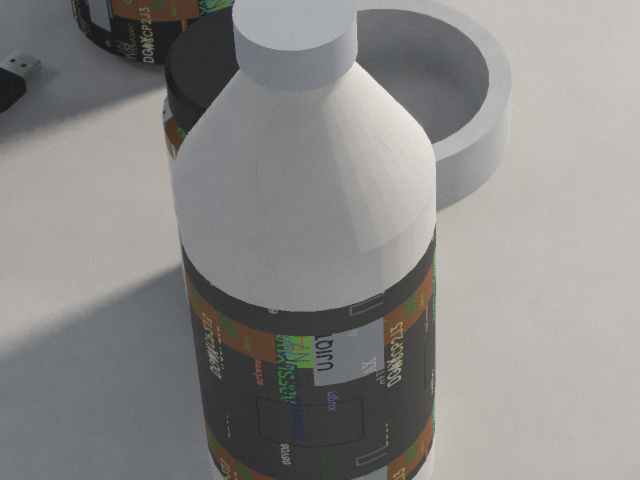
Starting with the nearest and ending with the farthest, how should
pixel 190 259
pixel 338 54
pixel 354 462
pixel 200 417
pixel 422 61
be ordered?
pixel 338 54, pixel 190 259, pixel 354 462, pixel 200 417, pixel 422 61

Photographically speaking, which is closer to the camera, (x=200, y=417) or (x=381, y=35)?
(x=200, y=417)

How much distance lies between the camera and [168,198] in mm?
674

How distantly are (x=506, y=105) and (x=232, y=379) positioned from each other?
0.604ft

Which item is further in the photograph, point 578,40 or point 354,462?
point 578,40

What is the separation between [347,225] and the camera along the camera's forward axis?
1.580 ft

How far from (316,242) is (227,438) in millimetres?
94

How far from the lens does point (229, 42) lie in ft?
1.876

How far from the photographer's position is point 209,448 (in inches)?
22.71

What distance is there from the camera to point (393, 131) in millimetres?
490

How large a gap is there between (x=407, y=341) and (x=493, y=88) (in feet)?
0.568

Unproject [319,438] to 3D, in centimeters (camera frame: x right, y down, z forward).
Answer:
(0.0, 5.5, 53.3)

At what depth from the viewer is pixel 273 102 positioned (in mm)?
473

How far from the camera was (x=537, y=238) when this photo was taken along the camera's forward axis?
0.654m

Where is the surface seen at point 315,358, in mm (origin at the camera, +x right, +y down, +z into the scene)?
(-1, 31, 509)

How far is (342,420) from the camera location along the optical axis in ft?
1.735
